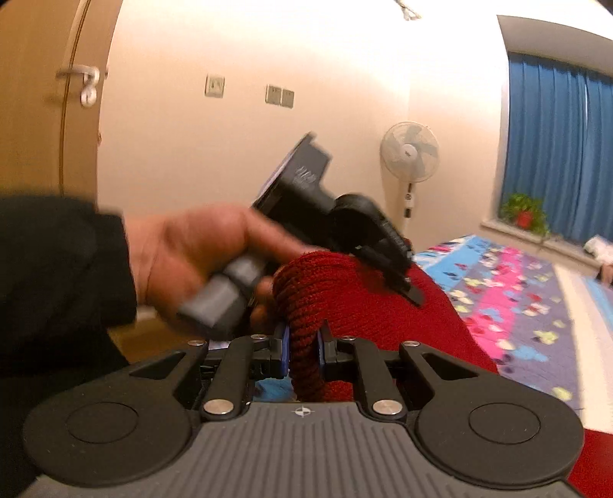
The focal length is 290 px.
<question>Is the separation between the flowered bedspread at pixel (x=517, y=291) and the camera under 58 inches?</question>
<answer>Yes.</answer>
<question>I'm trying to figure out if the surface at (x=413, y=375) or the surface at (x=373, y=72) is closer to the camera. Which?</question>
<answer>The surface at (x=413, y=375).</answer>
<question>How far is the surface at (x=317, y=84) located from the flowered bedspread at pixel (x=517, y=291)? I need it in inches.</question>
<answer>About 55.9 inches.</answer>
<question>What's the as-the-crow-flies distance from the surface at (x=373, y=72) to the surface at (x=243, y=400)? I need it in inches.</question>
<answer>About 85.4 inches.</answer>
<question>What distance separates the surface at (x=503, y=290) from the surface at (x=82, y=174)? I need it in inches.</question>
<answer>About 54.8 inches.</answer>
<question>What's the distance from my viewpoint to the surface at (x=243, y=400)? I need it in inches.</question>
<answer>About 2.4 inches.</answer>
